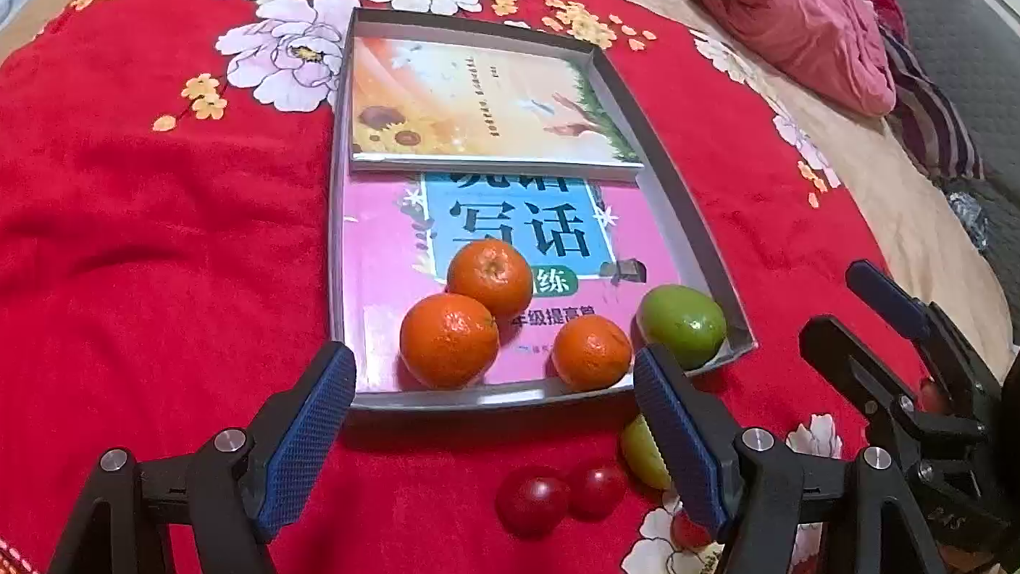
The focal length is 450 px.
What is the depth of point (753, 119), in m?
0.435
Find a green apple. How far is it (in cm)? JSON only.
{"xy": [679, 317], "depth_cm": 21.5}
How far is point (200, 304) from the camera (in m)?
0.184
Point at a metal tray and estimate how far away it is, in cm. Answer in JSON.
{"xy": [698, 261], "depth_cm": 27.6}
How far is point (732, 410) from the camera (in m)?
0.232
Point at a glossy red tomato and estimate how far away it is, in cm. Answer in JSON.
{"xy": [534, 497], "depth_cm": 16.6}
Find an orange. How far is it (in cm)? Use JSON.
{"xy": [449, 337], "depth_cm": 16.9}
